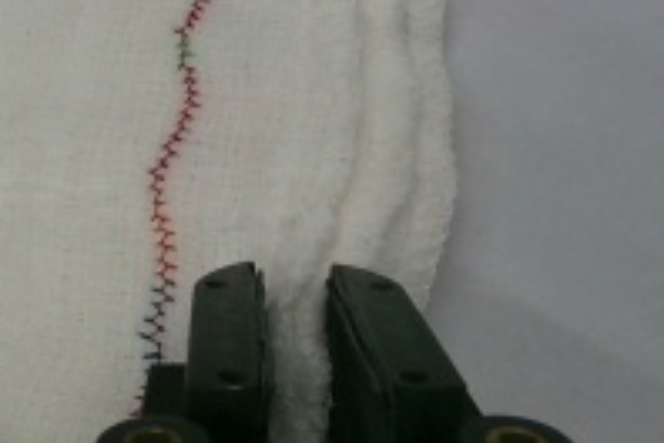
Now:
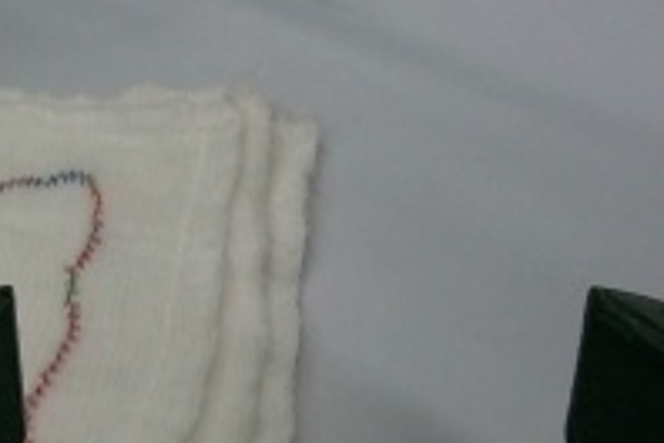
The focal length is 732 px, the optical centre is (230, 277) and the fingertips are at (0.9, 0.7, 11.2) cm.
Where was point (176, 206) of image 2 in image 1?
out of view
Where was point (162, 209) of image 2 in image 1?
out of view
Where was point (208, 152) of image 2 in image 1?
out of view
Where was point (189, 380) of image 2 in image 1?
[335, 139]
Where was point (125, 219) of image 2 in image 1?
out of view
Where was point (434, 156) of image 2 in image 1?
out of view
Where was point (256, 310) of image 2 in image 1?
[401, 63]
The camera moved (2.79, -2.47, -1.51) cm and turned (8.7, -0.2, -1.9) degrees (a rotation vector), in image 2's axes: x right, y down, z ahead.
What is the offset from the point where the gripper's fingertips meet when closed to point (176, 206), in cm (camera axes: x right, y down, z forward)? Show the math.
Match in image 1: out of view, so can't triangulate
Depth by eye ≈ 17.1 cm
Right of the camera = (x - centre x) * depth / focal length = (176 - 230) * 17.1 / 732 = -1.3 cm
Down from the camera = (y - centre y) * depth / focal length = (206 - 277) * 17.1 / 732 = -1.7 cm
Offset = (right, down, depth) - fingertips = (-1.3, -1.7, 17.1) - (0.9, 0.7, 11.2) = (-2.2, -2.4, 5.9) cm
If I closed now, would that point be between the fingertips? no
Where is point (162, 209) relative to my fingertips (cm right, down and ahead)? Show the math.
Match in image 1: out of view, so can't triangulate
Depth by eye ≈ 17.1 cm
Right of the camera = (x - centre x) * depth / focal length = (162 - 230) * 17.1 / 732 = -1.6 cm
Down from the camera = (y - centre y) * depth / focal length = (209 - 277) * 17.1 / 732 = -1.6 cm
Offset = (right, down, depth) - fingertips = (-1.6, -1.6, 17.1) - (0.9, 0.7, 11.2) = (-2.5, -2.3, 5.9) cm
If I closed now, would that point be between the fingertips? no
